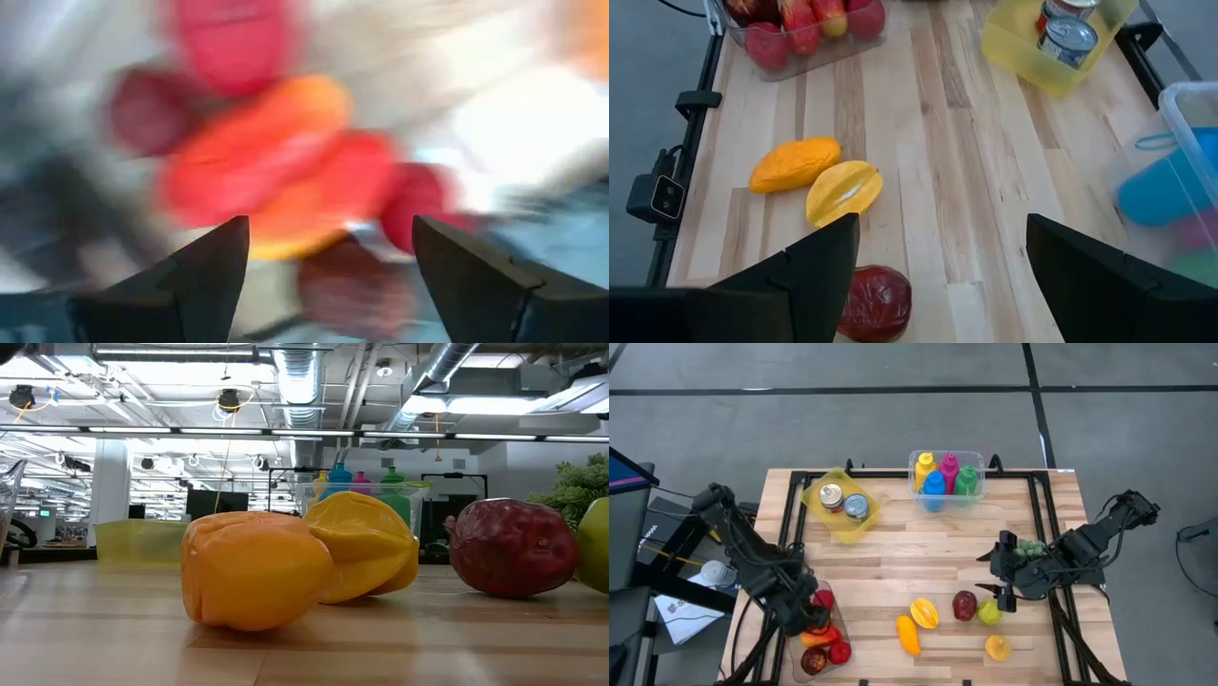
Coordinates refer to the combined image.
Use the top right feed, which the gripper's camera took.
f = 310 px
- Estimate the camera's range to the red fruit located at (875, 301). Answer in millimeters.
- 292 millimeters
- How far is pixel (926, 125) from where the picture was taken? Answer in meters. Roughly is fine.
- 0.47 meters
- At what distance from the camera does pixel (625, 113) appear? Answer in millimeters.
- 1408 millimeters
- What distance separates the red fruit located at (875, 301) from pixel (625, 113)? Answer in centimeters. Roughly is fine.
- 175 centimeters
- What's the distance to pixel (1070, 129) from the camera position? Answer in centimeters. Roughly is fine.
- 49 centimeters
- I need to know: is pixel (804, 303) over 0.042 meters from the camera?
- yes
